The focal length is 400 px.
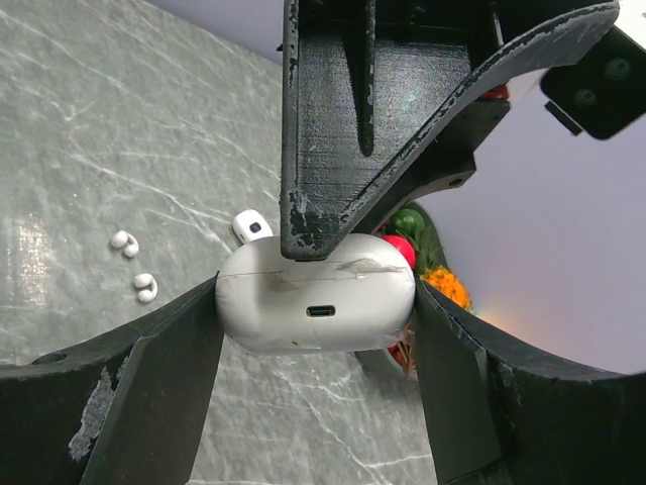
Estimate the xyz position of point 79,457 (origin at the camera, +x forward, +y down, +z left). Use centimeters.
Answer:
(6.8, 3.7, 4.3)

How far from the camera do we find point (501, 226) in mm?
731

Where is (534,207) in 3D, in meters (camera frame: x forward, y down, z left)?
(0.692, -0.057, -0.358)

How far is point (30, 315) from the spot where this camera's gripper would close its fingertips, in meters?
0.29

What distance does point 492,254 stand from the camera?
74.1 cm

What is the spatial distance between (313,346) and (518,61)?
10.7 centimetres

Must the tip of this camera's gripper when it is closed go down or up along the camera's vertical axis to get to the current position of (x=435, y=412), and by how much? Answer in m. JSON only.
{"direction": "down", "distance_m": 0.031}

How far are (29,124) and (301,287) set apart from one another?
16.06 inches

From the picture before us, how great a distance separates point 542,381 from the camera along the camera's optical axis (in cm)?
5.7

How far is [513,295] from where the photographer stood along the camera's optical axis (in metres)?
0.71

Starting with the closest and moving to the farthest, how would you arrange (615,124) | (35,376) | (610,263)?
(35,376) → (615,124) → (610,263)

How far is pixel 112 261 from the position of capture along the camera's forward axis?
1.253ft

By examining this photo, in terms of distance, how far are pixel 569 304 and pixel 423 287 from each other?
636 millimetres

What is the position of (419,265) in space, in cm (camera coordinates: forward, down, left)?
(68.5, 4.3, -15.4)

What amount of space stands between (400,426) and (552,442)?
1.823ft

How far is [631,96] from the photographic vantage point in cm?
15.9

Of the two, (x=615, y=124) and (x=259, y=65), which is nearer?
(x=615, y=124)

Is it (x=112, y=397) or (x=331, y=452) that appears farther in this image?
(x=331, y=452)

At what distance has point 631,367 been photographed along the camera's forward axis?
58.7 cm

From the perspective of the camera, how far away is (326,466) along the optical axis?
44.4 centimetres

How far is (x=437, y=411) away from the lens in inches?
4.38

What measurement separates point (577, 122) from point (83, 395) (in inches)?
8.29

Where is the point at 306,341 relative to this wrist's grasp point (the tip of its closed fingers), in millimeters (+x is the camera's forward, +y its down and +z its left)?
(-25, 13, 2)

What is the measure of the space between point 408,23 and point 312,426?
43.9cm

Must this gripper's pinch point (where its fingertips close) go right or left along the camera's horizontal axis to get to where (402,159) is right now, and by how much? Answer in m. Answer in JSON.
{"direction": "right", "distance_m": 0.025}

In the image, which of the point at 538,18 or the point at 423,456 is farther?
the point at 423,456

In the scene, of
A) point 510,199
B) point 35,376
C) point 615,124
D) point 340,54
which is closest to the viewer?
point 35,376
